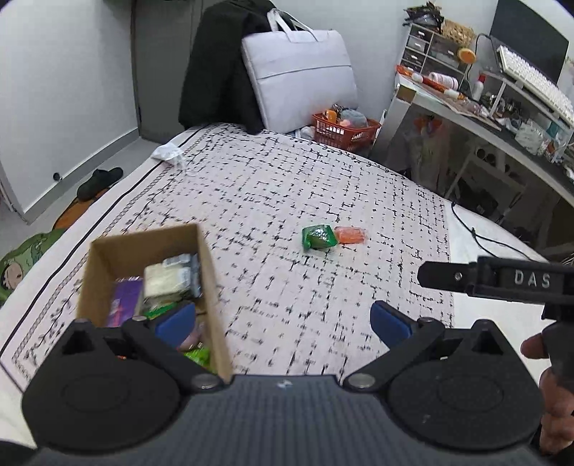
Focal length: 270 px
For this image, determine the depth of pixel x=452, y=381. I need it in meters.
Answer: 0.051 m
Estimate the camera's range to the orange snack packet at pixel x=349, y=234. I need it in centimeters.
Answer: 42.7 cm
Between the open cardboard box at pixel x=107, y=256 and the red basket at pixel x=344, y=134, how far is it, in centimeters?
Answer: 57.3 cm
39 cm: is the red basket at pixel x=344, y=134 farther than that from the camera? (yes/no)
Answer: yes
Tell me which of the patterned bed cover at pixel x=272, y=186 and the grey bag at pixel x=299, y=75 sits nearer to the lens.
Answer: the patterned bed cover
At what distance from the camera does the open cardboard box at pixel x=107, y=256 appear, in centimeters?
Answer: 29.8 cm
